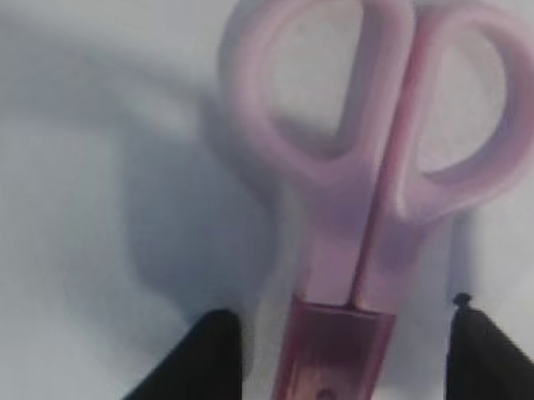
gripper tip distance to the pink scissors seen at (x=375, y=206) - 28 mm.
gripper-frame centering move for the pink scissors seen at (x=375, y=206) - 5 mm to the right, then 26 mm up.
